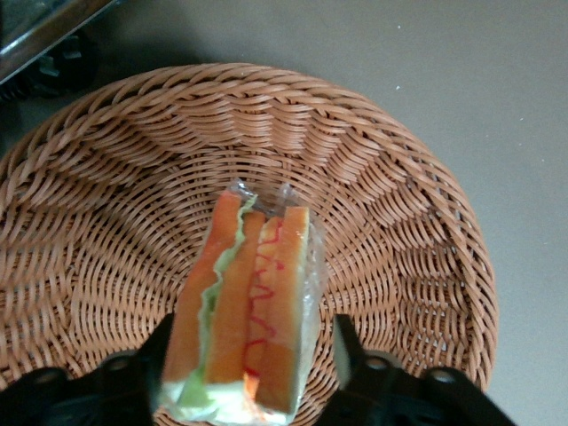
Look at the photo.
Q1. Tell me if the spot at pixel (212, 335) is nearer to the camera than 60 millimetres. Yes or no?
A1. No

Q2. Would the spot at pixel (144, 35) be farther from the viewpoint than the spot at pixel (198, 274)? Yes or no?
A2. Yes

Q3. Camera distance of the spot at pixel (114, 29), in mm?
A3. 202 millimetres

Q4. Is the distance from the camera to the spot at pixel (262, 207) smaller than the distance from the camera to the spot at pixel (20, 165)? Yes or no?
A4. No

Q5. need distance the spot at pixel (114, 29) to the spot at pixel (212, 335)
Measure in mm.
A5. 188 millimetres

Q6. How far is the spot at pixel (144, 35) located from the spot at pixel (262, 207), in mm?
A6. 124 millimetres

Q7. Say whether the spot at pixel (256, 139) is located less than 400 millimetres from the camera that shot this. Yes or no?
A7. Yes

Q8. How far is the spot at pixel (20, 165) from the spot at pixel (198, 274), in mm?
A8. 102 millimetres

